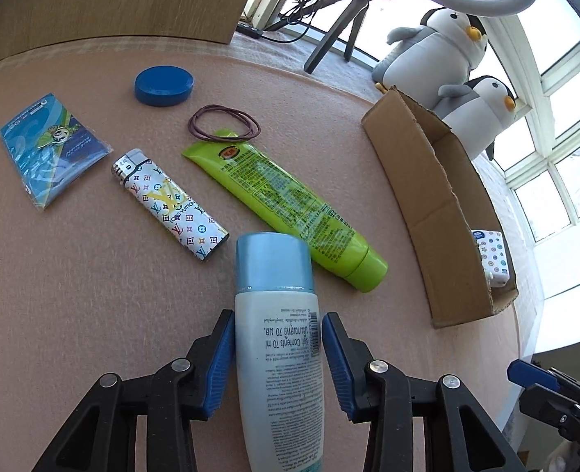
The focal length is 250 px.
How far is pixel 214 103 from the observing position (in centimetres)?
18.5

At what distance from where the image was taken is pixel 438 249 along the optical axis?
19.5 cm

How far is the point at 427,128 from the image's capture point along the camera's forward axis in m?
0.307

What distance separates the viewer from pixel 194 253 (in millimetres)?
127

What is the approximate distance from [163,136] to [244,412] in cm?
17.2

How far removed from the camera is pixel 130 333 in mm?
96

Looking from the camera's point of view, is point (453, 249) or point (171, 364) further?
point (453, 249)

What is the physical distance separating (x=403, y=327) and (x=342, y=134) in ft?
0.641

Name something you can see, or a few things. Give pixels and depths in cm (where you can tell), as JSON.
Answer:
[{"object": "blue packet", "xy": [53, 147]}, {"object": "patterned lighter", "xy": [168, 205], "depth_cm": 12.1}, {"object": "blue lid", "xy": [164, 85], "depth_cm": 15.4}, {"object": "green tube", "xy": [287, 205], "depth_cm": 15.7}, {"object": "light blue cap", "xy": [274, 263], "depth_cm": 11.2}]

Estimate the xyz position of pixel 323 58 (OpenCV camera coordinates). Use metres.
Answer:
(0.061, -0.309, 0.359)

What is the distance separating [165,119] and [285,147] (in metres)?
0.097

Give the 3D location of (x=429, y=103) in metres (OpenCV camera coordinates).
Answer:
(0.266, -0.256, 0.381)

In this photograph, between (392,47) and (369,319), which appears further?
(392,47)

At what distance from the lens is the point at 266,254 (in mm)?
114

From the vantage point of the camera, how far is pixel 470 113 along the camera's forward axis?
1.018ft

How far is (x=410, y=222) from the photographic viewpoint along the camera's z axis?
0.736 feet

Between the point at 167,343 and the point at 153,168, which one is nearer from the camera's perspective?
the point at 167,343

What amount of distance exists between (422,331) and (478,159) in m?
0.878
